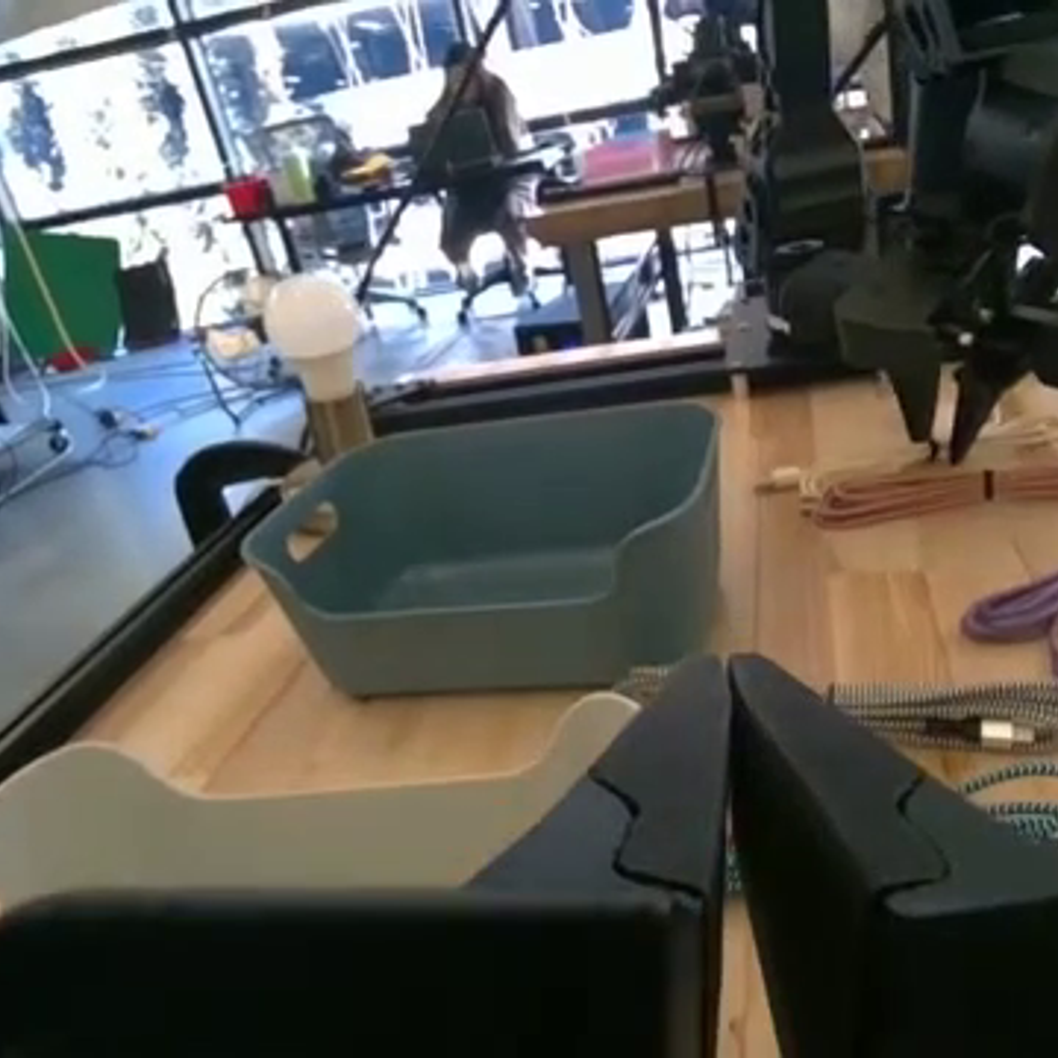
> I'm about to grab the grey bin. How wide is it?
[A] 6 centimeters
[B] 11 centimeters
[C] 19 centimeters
[C]
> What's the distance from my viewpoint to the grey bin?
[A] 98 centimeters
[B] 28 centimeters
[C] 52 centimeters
[C]
